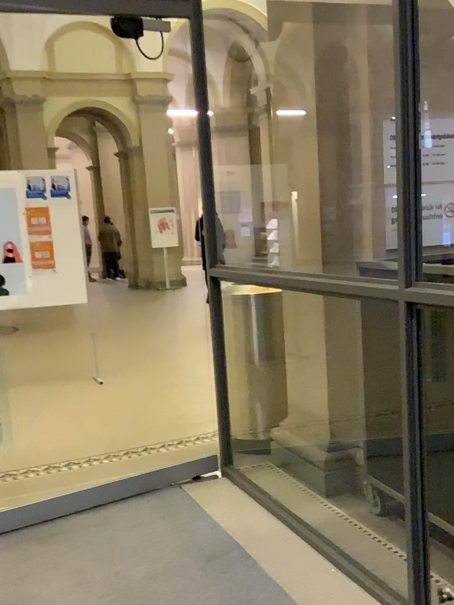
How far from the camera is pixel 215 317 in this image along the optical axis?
432cm

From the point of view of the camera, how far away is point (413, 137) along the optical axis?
239cm

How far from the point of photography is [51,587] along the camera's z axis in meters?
3.15

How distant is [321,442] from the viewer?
411cm

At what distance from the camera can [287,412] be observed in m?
4.53

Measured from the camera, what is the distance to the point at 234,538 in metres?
3.54

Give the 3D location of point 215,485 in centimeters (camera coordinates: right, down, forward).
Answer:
(-7, 98, 431)

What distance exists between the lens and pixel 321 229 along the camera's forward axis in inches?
158

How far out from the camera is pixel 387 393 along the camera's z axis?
3.62m

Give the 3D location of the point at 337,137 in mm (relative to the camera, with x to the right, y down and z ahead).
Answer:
(520, -773, 3863)

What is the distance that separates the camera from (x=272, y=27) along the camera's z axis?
432 cm
